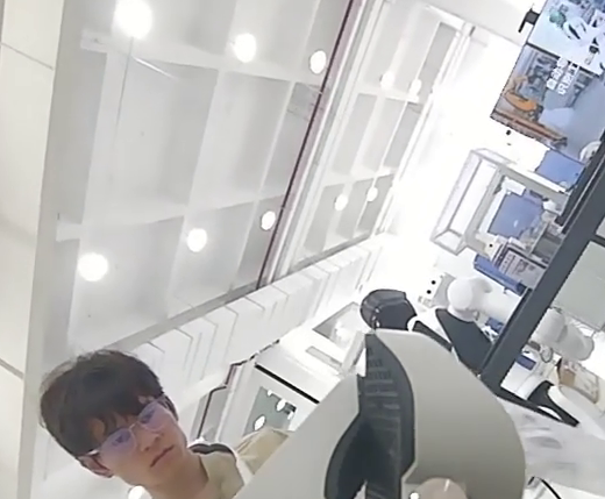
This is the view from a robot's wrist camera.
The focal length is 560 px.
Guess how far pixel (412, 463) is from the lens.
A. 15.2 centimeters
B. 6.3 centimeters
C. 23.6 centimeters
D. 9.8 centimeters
D
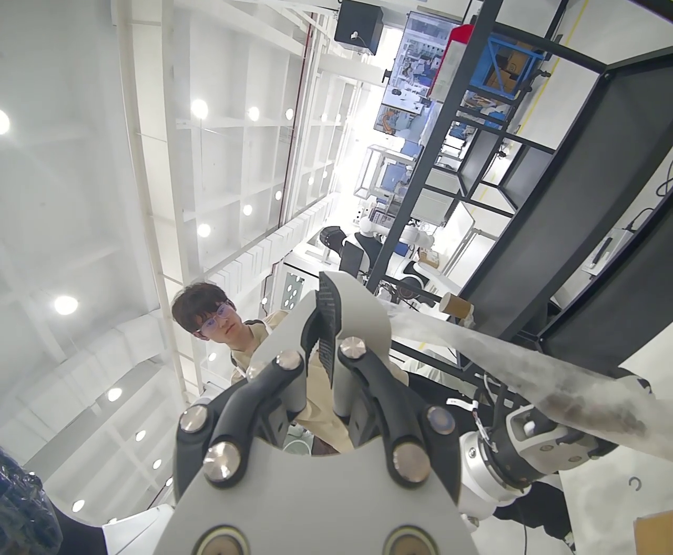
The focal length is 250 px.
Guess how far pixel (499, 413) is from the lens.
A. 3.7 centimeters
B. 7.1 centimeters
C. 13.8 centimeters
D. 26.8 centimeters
D
